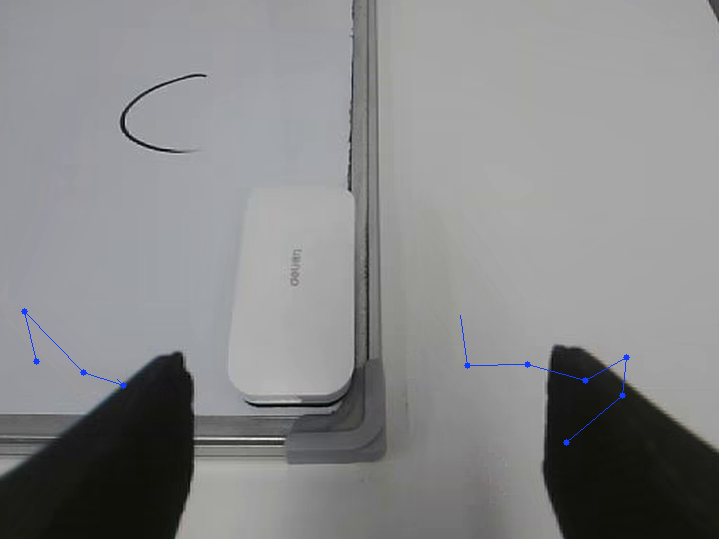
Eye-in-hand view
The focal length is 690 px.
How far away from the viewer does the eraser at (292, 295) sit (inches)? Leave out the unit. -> 14.1
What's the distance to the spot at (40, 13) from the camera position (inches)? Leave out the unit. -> 21.0
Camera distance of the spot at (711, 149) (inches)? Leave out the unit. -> 18.0
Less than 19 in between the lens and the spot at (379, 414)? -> Yes.
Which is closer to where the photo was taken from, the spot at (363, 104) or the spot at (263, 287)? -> spot at (263, 287)
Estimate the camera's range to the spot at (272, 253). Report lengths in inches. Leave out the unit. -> 14.8
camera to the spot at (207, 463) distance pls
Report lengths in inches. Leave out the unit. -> 13.2
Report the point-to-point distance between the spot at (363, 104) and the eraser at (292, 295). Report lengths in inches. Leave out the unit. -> 6.9
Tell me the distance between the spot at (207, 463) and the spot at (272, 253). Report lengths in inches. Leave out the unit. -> 4.4
